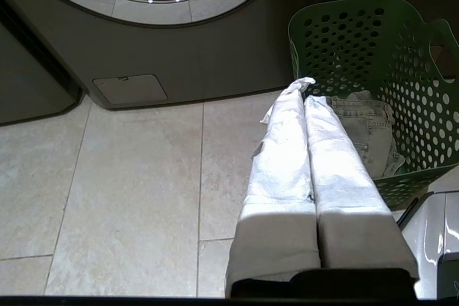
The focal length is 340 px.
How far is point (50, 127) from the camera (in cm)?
97.5
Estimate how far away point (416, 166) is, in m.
0.751
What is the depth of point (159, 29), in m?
0.742
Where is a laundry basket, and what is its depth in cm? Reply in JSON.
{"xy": [363, 38], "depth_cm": 79.9}
